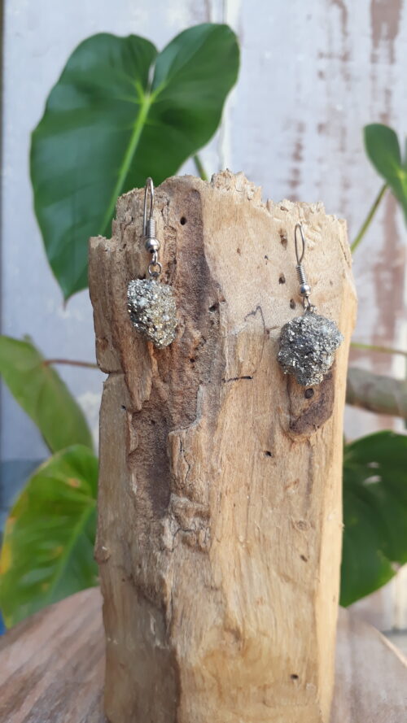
- how long is the driftwood log @ <220, 464> actually, not in the image
- 15 cm
- Quick one: is the driftwood log @ <220, 464> under 12 cm wide?
- yes
- Give me the range from the camera to the green leaf @ <121, 131>.
- 34 cm
- What's the z-distance of the metal hook loop @ <151, 199> from the camera?
- 23 cm
- Ignore everything else; how wide is the pyrite stone pendant @ <308, 347>?
- 2 cm
